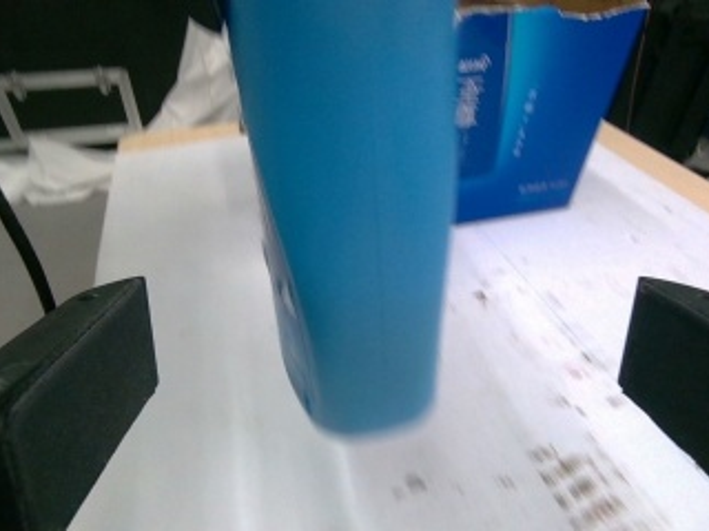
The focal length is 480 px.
Compute the depth of the surface at (696, 273) in camera coordinates. (Unit: metres) Answer: Roughly 0.358 metres
Would you say the surface at (153, 277) is behind the surface at (40, 82), depth-wise, from the camera's view? Answer: No
The surface at (625, 450) farther than the surface at (116, 317) by in metres? Answer: Roughly 0.168 metres
Work out how far the surface at (167, 377) is from the camera's viewpoint. (Unit: metres) Answer: Roughly 0.274 metres
